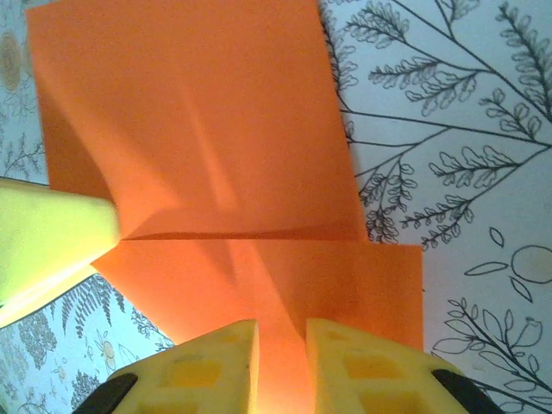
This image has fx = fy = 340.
point (359, 80) depth estimate ... 9.4 centimeters
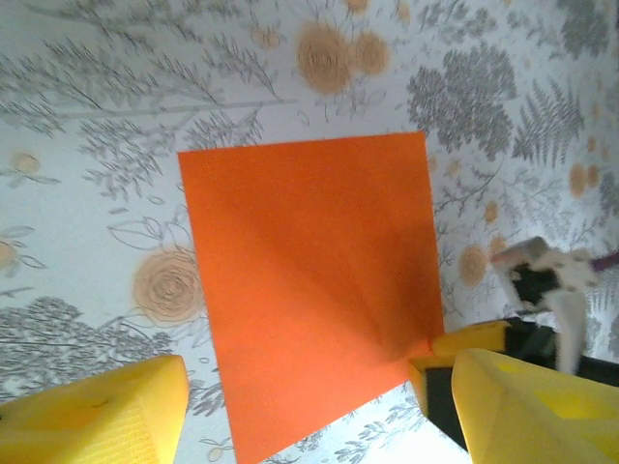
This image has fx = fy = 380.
point (244, 301) depth estimate ... 22.6 centimeters
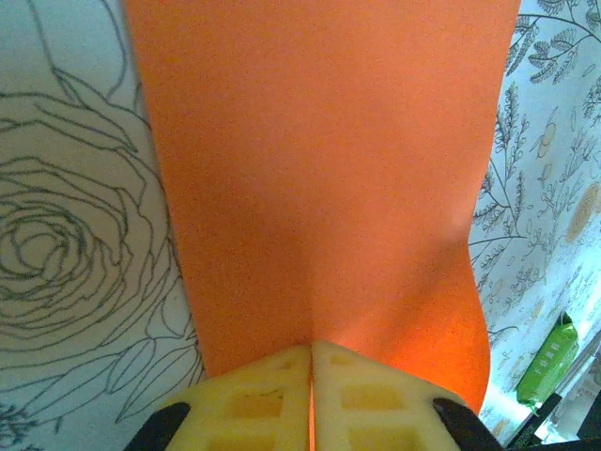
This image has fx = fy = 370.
point (280, 331) depth estimate ... 8.2 centimeters
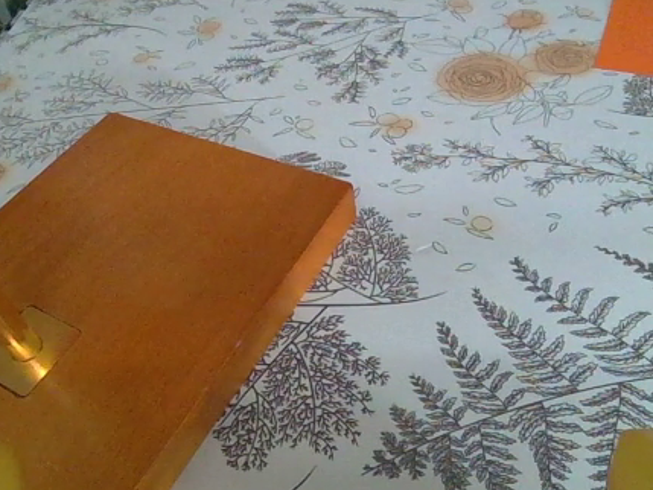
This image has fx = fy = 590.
point (96, 134) depth estimate ... 25.0 centimeters
